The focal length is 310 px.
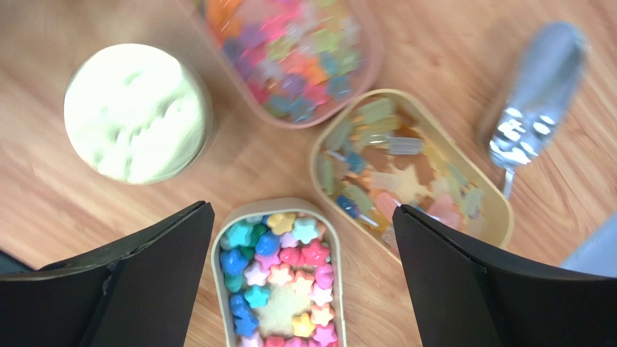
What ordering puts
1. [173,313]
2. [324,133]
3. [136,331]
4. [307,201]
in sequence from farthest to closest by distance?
[307,201], [324,133], [173,313], [136,331]

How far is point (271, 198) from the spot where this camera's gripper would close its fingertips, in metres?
0.140

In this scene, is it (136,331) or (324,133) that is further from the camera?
(324,133)

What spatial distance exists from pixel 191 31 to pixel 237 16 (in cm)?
3.9

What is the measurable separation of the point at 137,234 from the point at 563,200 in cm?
39.5

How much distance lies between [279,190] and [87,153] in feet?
0.488

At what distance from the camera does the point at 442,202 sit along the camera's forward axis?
30.7 cm

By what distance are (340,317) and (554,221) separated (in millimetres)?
250

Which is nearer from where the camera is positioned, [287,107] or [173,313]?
[173,313]

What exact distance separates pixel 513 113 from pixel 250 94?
22.8 centimetres

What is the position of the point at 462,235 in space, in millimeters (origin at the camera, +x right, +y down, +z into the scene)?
(50, 20, 99)

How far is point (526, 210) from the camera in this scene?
0.320m

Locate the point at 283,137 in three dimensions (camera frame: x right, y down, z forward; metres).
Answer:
(-0.019, -0.031, 0.276)

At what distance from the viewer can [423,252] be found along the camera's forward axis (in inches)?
4.30

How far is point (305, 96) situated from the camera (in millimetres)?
270

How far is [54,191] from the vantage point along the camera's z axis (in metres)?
0.262

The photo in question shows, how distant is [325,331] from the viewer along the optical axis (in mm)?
300

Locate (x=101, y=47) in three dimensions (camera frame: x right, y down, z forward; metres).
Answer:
(-0.161, -0.099, 0.244)

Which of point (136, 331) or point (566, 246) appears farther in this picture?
point (566, 246)

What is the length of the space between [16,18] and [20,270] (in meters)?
0.209

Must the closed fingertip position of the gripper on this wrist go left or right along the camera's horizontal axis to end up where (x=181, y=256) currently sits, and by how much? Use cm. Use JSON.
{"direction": "left", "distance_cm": 4.4}

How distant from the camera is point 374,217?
302mm

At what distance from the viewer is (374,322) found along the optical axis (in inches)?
12.86

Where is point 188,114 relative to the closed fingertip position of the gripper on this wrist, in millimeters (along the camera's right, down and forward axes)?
(-73, -54, 47)

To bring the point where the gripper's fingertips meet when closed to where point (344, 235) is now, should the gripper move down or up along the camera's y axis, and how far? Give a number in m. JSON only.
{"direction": "down", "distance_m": 0.044}

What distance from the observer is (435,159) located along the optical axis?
0.297 metres

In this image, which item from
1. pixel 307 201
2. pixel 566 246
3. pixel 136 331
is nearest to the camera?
pixel 136 331
